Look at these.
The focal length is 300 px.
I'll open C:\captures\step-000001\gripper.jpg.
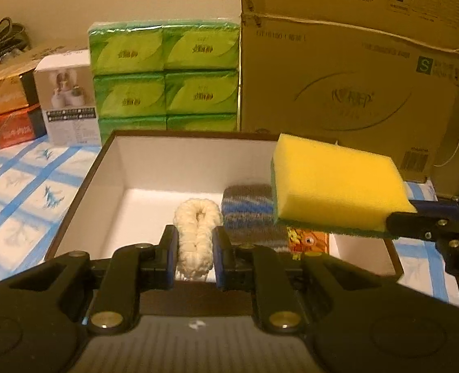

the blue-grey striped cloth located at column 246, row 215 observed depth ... 17 inches.
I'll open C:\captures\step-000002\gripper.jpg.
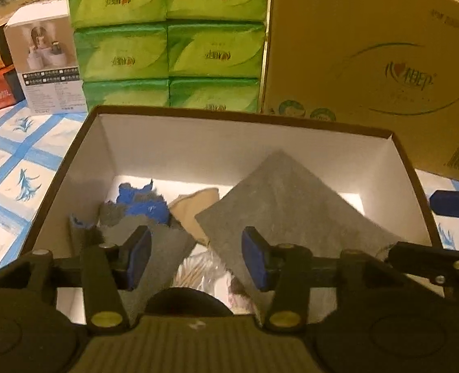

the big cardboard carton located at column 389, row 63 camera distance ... 13 inches.
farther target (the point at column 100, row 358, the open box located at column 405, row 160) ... The open box located at column 405, row 160.
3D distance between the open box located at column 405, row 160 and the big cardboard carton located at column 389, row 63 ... 5 inches.
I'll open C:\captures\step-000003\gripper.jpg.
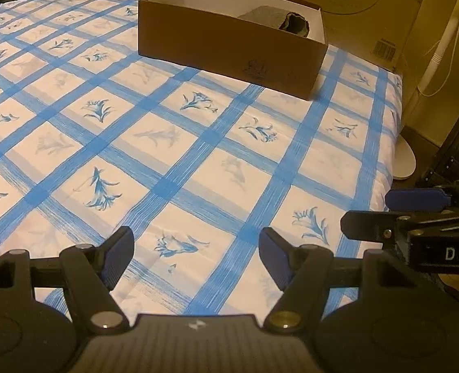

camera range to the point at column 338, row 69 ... 25 inches.
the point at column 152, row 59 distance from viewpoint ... 21 inches.
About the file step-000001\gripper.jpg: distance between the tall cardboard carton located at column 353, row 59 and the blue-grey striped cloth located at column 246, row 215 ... 12 inches.
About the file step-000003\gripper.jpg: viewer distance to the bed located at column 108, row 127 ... 16 inches.
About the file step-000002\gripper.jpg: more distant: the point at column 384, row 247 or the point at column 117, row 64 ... The point at column 117, row 64.
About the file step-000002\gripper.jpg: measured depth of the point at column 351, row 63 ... 14 inches.
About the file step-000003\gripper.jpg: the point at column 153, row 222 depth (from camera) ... 13 inches.
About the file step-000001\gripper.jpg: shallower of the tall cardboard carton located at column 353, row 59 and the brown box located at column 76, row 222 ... The brown box.
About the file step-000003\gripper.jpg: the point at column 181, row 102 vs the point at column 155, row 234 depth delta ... 6 inches.
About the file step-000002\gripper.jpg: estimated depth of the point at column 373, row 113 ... 15 inches.
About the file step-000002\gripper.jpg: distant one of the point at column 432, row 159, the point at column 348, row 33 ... The point at column 432, row 159.
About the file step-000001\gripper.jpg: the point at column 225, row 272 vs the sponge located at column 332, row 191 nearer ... The point at column 225, row 272.
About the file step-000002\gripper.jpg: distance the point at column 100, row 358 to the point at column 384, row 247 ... 8 inches.
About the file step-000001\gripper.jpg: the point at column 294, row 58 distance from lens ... 18 inches.
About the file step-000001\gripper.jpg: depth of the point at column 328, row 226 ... 8 inches.
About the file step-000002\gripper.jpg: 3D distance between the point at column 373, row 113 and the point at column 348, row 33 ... 5 inches.
